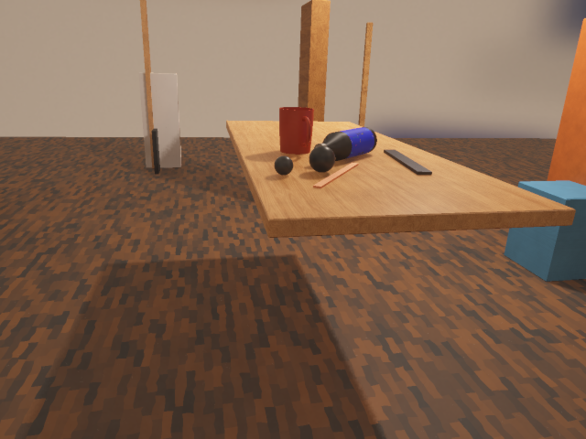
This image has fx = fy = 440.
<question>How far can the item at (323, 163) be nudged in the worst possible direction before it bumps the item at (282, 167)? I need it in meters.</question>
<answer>Approximately 0.041 m</answer>
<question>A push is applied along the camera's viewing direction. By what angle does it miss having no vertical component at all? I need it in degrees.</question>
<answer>Approximately 19°</answer>
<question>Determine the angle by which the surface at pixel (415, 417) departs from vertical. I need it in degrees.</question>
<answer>Approximately 90°</answer>
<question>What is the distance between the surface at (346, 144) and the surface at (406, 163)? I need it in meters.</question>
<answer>Approximately 0.149 m</answer>
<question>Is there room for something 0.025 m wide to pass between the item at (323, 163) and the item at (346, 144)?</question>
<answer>Yes</answer>
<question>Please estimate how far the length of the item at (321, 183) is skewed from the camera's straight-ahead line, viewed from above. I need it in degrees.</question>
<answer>Approximately 24°</answer>
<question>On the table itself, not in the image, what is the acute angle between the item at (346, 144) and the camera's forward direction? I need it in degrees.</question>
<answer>Approximately 36°</answer>
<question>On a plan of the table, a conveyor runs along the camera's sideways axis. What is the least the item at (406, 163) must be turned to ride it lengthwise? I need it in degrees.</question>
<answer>Approximately 85°</answer>
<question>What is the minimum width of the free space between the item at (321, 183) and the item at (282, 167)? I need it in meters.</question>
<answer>Approximately 0.073 m</answer>
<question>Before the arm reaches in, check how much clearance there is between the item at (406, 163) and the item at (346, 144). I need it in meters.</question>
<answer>Approximately 0.036 m</answer>
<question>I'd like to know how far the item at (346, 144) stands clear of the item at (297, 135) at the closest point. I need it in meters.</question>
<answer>Approximately 0.036 m</answer>
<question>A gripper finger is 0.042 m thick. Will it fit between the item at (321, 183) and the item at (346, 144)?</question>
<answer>No</answer>
